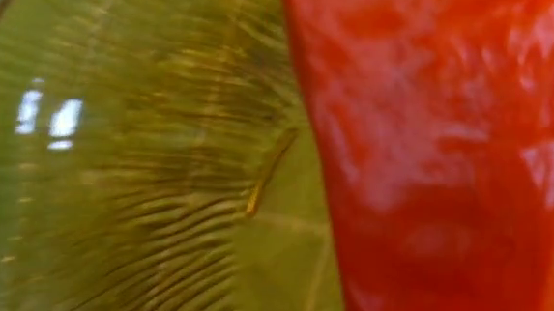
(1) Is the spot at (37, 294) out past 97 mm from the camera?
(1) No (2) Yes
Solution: (2) Yes
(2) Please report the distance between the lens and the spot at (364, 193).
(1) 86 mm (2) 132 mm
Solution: (1) 86 mm
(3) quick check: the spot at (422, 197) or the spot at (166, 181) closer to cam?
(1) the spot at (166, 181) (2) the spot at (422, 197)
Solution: (2) the spot at (422, 197)
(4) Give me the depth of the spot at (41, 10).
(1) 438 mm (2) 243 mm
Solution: (2) 243 mm
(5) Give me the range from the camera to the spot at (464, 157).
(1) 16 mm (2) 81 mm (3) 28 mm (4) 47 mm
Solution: (2) 81 mm
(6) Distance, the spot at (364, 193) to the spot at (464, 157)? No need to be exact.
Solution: 11 mm
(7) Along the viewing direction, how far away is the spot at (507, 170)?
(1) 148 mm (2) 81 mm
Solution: (2) 81 mm
